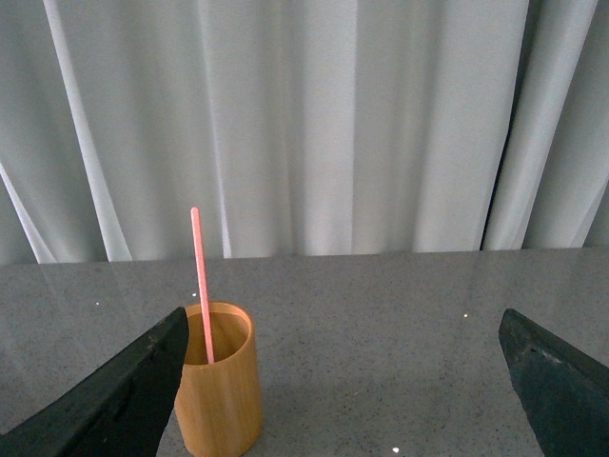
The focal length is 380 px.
(1) Where in the image can you see the holder?
Solution: (221, 380)
(2) Point to the chopstick.
Solution: (201, 281)
(3) Please report the distance between the lens and the spot at pixel (375, 442). Report lengths in cm. Leave out the unit.
Solution: 37.0
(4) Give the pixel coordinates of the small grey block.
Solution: not found
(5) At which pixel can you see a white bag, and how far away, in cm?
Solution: white bag not visible
